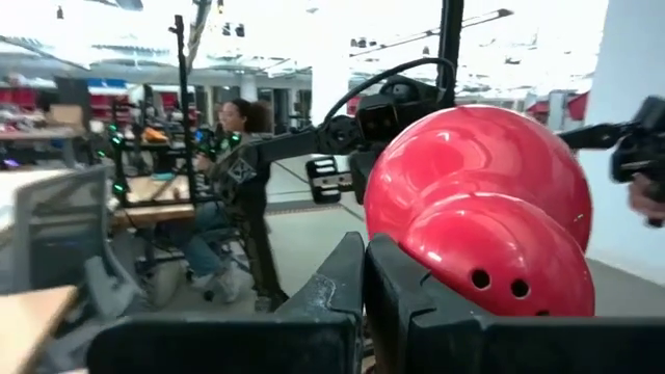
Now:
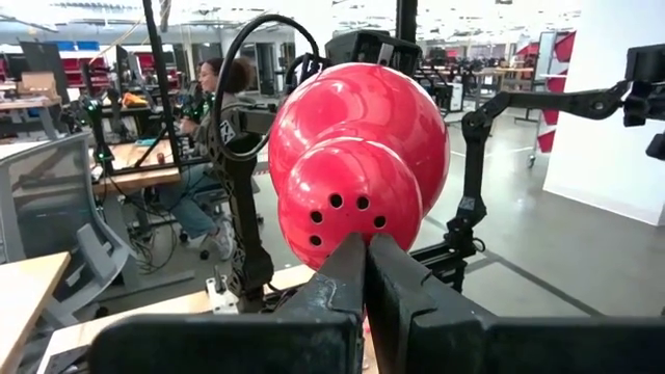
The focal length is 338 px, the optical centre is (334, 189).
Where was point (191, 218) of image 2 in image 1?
[199, 256]
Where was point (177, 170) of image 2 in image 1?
[191, 207]
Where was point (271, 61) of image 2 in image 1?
[286, 106]
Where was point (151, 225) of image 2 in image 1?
[156, 261]
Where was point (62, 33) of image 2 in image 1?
[94, 72]
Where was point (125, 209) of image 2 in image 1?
[134, 242]
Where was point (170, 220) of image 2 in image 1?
[178, 257]
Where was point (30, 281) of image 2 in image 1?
[32, 315]
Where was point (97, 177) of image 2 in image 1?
[111, 208]
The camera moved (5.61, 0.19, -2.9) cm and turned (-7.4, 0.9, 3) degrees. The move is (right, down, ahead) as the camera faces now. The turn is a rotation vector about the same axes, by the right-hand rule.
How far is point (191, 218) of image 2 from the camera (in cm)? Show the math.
Same point in image 1: (199, 256)
Lens distortion: small
Without the rotation = (199, 256) rotated by (7.4, -0.9, -3) degrees = (198, 219)
Disparity in x = 198 - 191 = 7 px, too small to triangulate
Depth by eye ≈ 226.9 cm
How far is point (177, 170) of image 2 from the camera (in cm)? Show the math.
Same point in image 1: (191, 207)
Lens distortion: small
Without the rotation = (191, 207) rotated by (7.4, -0.9, -3) degrees = (185, 171)
Disparity in x = 185 - 177 = 8 px, too small to triangulate
Depth by eye ≈ 196.1 cm
